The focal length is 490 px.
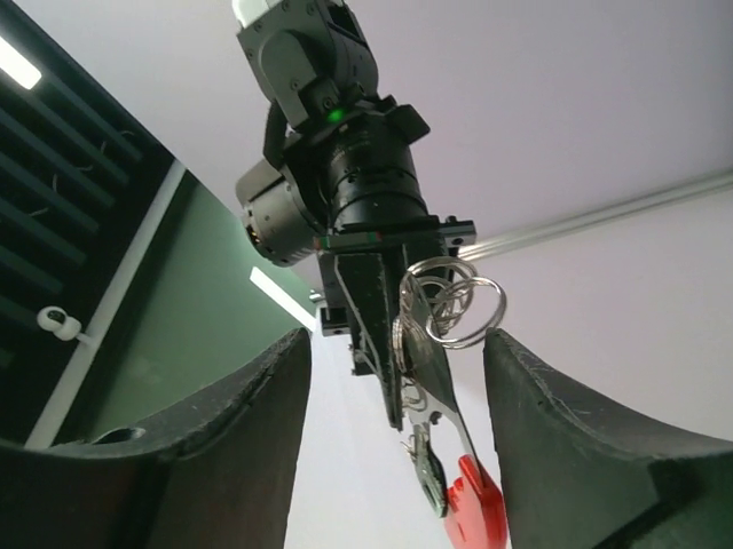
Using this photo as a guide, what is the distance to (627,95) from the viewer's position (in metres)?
0.749

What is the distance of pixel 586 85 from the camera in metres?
0.746

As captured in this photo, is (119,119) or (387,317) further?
(119,119)

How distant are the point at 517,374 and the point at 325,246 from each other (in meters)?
0.141

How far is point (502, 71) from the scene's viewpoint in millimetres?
750

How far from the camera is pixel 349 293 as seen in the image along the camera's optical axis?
220 mm

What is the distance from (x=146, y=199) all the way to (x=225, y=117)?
3.055 metres

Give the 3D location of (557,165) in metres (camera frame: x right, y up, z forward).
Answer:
(0.347, 0.199, 0.869)

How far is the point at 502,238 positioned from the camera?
1017 millimetres

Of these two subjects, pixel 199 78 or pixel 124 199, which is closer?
pixel 199 78

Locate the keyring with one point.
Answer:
(427, 364)

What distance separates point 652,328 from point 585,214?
27.3 centimetres

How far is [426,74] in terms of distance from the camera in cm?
77.3

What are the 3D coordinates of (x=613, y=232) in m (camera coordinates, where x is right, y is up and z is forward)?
(0.473, 0.080, 0.907)

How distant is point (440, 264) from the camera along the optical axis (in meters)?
0.213

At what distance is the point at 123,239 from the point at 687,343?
349.7 centimetres

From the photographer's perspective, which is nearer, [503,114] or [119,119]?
[503,114]

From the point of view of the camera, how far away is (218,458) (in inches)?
2.93
